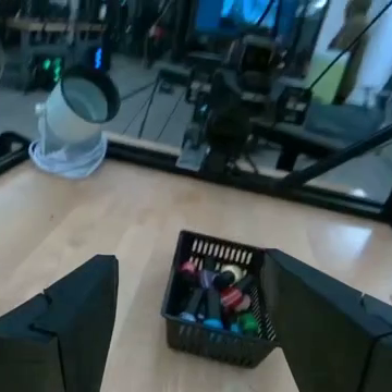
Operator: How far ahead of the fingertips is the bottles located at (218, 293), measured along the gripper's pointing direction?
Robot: 227 mm
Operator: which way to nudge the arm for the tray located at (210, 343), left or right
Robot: Right
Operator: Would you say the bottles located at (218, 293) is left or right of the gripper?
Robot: Right
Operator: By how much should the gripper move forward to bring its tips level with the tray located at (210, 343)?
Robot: 165 mm
